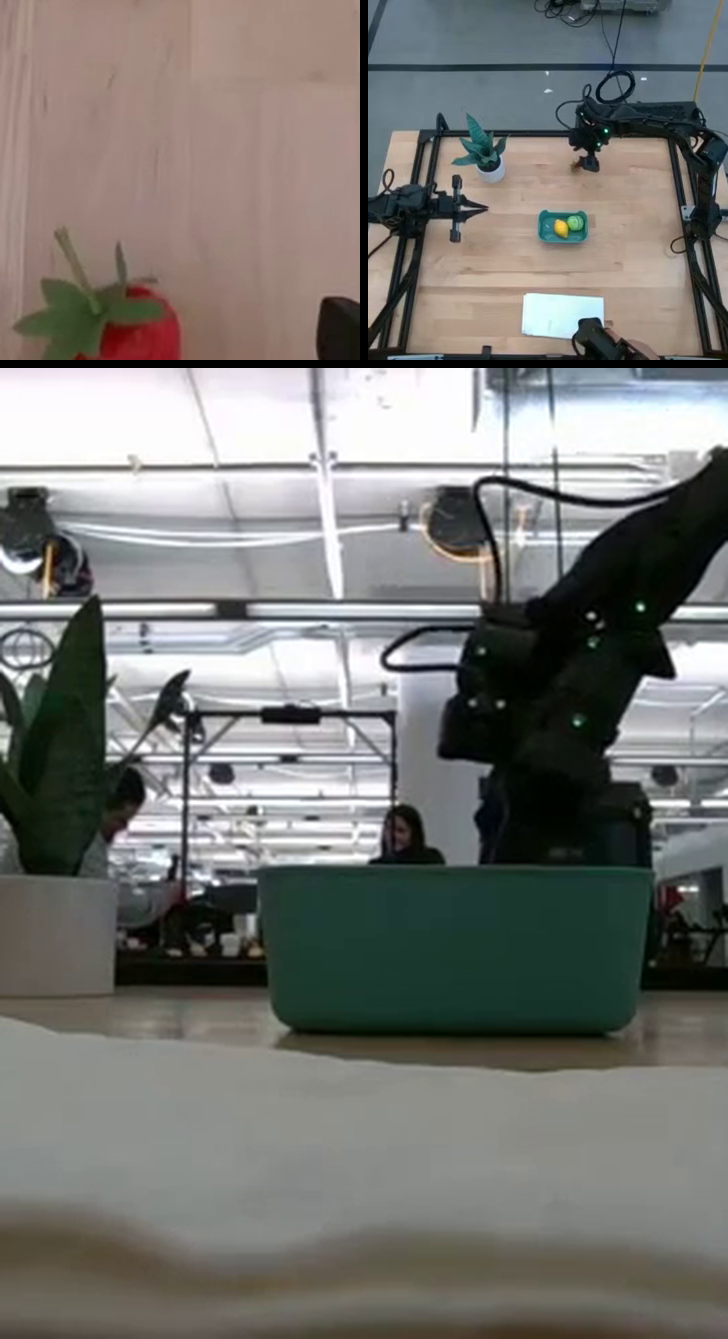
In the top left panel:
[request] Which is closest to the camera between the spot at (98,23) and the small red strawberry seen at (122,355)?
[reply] The small red strawberry seen at (122,355)
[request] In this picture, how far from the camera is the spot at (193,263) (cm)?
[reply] 17.4 centimetres
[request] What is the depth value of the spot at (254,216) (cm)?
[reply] 17.8 centimetres
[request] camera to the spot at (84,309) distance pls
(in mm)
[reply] 143 millimetres
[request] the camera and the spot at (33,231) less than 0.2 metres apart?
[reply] Yes
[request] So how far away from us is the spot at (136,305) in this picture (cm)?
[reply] 13.8 centimetres
